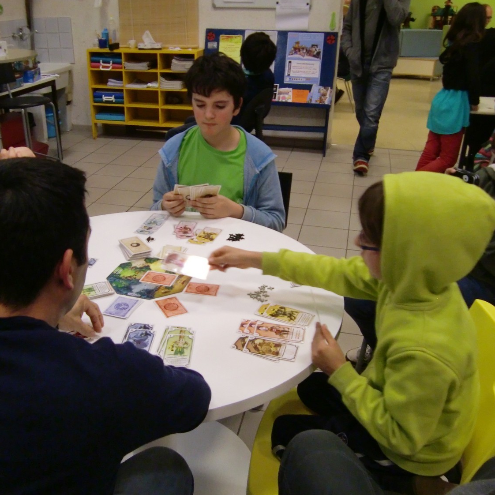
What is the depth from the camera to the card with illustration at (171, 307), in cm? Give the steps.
Opposite edges: (155, 301), (187, 312)
True size across the line of sight ~ 9.7 cm
Size in pixels = sqrt((187 - 155)**2 + (312 - 301)**2) = 34 px
Focal length ~ 500 px
Depth = focal length * true size / size in pixels = 500 * 9.7 / 34 = 142.6 cm
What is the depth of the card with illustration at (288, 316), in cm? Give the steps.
Opposite edges: (259, 308), (312, 320)
True size across the line of sight ~ 15.3 cm
Size in pixels = sqrt((312 - 259)**2 + (320 - 308)**2) = 54 px
Depth = focal length * true size / size in pixels = 500 * 15.3 / 54 = 141.7 cm
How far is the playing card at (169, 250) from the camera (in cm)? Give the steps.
Opposite edges: (158, 256), (184, 248)
True size across the line of sight ~ 9.9 cm
Size in pixels = sqrt((184 - 158)**2 + (256 - 248)**2) = 27 px
Depth = focal length * true size / size in pixels = 500 * 9.9 / 27 = 183.3 cm
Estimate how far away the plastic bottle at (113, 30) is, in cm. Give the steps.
Opposite edges: (112, 16), (114, 46)
True size across the line of sight ~ 34.3 cm
Size in pixels = sqrt((114 - 112)**2 + (46 - 16)**2) = 30 px
Depth = focal length * true size / size in pixels = 500 * 34.3 / 30 = 571.7 cm
